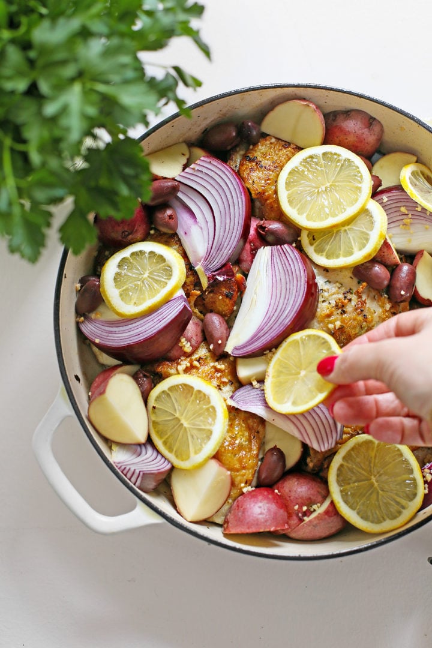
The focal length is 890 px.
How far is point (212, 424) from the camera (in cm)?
54.2
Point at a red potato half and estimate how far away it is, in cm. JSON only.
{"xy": [120, 410], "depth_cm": 54.5}
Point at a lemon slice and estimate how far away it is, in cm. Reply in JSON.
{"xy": [375, 483], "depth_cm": 55.3}
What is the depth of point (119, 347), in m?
0.55
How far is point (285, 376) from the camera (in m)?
0.55
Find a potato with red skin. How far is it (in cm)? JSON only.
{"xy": [308, 507], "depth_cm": 55.6}
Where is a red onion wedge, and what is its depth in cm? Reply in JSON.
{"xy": [211, 213], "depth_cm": 57.1}
